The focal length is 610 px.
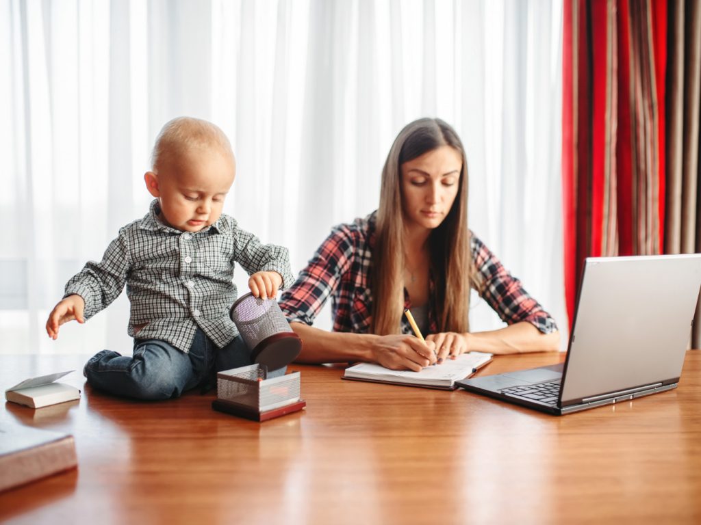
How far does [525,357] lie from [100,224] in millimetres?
1716

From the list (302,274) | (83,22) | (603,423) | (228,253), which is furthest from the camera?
(83,22)

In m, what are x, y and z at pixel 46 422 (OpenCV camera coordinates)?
(-0.45, 0.24, 0.91)

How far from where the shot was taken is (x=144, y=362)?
3.31ft

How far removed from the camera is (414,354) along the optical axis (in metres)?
1.25

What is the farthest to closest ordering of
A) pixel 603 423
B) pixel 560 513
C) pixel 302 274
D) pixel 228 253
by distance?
pixel 302 274, pixel 228 253, pixel 603 423, pixel 560 513

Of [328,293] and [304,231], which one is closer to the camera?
[328,293]

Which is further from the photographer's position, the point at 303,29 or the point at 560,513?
the point at 303,29

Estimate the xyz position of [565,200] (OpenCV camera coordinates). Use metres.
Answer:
(0.91, -0.26, 2.58)

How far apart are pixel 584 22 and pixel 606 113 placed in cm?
39

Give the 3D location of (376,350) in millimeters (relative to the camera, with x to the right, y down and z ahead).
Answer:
(58, 193, 1338)

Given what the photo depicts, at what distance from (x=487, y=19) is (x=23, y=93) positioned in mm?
1877

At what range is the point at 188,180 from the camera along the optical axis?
3.51 feet

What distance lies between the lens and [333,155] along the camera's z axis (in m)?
2.48

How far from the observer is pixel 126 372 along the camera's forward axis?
100 centimetres

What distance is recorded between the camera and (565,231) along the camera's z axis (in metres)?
2.59

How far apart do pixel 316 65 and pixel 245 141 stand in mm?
422

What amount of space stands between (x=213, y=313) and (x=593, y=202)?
1.93 meters

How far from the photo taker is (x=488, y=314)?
2.61 meters

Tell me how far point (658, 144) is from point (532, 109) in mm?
533

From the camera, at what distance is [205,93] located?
239 cm

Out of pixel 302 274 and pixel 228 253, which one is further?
pixel 302 274

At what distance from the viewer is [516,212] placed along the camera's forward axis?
262cm
